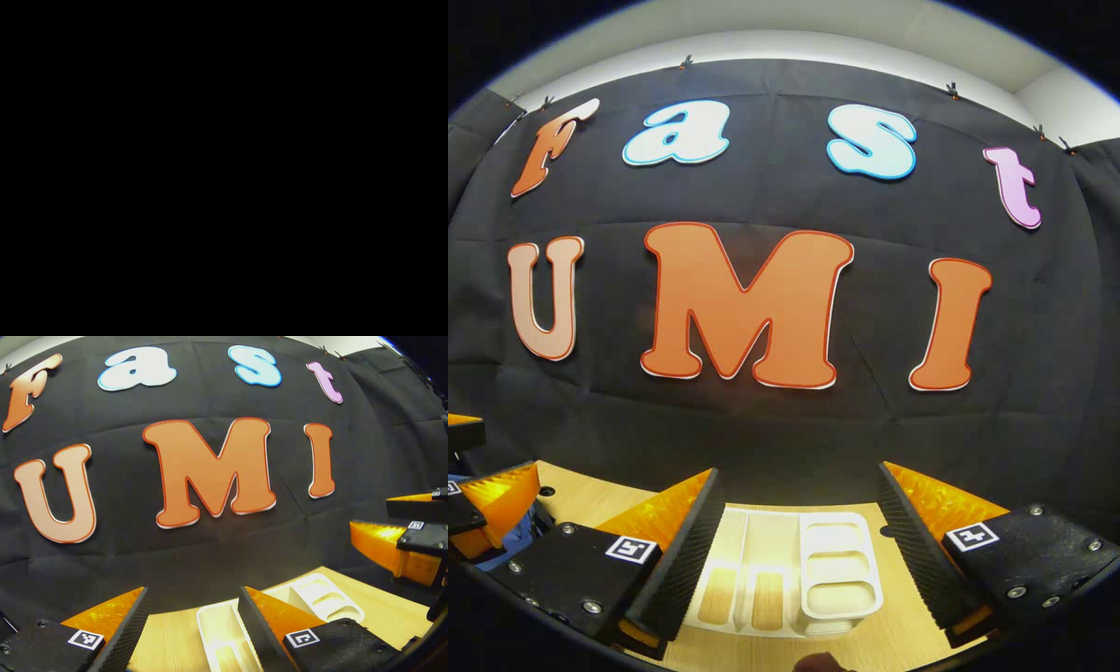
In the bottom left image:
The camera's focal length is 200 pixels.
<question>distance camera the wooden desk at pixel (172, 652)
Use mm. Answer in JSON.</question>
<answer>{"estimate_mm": 405}</answer>
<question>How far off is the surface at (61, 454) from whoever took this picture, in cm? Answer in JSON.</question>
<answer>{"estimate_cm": 39.8}</answer>
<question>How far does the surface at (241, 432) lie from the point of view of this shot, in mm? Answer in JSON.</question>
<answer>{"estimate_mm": 526}</answer>
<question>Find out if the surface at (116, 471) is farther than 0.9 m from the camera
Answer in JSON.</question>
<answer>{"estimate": false}</answer>
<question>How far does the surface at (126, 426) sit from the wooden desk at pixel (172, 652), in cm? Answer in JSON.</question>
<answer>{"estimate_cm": 76.5}</answer>
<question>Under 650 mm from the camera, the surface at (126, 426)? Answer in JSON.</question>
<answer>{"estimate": true}</answer>
